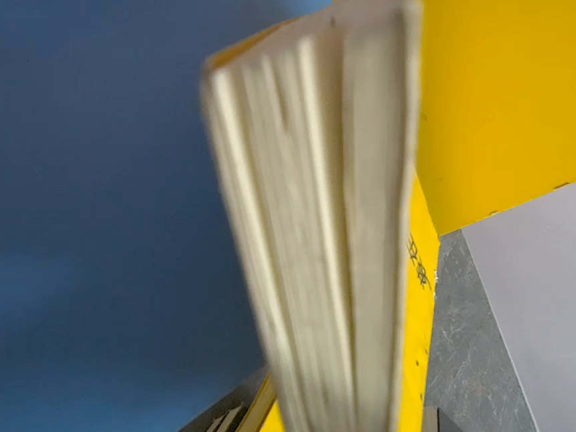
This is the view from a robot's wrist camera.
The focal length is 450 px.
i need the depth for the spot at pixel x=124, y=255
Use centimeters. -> It's roughly 15.6 cm from the lens.
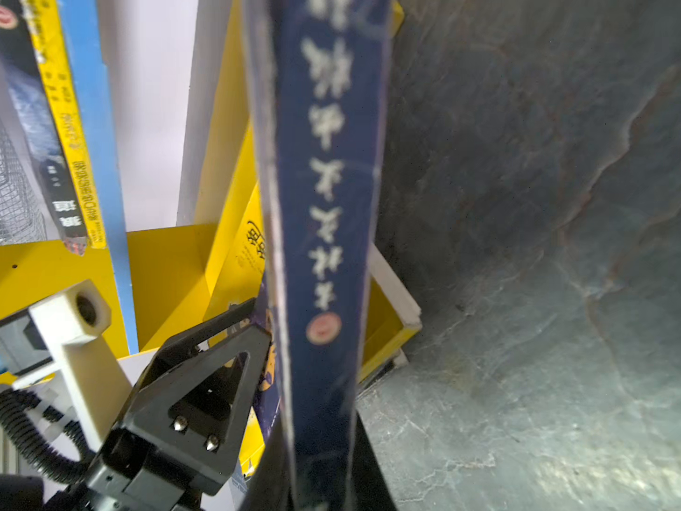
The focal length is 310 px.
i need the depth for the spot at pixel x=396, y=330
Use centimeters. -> It's roughly 14.6 cm from the lens.
